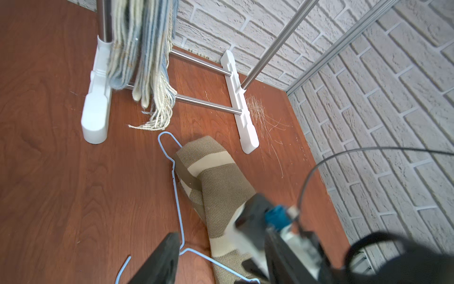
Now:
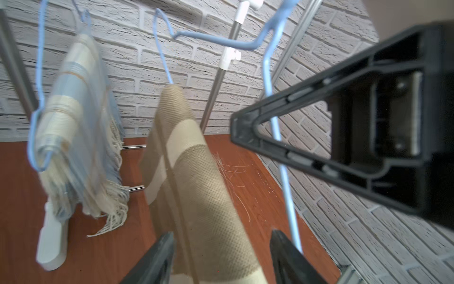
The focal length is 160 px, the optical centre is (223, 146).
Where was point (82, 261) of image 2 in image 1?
[122, 148]
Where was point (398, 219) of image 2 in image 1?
[452, 227]
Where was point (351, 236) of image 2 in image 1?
[377, 227]
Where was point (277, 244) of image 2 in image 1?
on the gripper
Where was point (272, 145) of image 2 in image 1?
moved
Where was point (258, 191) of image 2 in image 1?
[294, 154]
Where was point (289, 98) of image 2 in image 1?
moved
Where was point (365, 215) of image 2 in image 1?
[408, 212]
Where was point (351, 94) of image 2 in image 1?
moved
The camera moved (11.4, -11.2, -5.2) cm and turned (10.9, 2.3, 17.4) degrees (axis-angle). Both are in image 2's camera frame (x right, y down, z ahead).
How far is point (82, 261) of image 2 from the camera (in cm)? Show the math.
In image 1: (122, 148)
Lens distortion: small, but non-square pixels can throw off triangulation
Depth ≈ 34.1 cm
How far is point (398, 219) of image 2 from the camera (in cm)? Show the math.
In image 1: (452, 227)
Lens distortion: small, but non-square pixels can throw off triangulation
Depth ≈ 47.3 cm
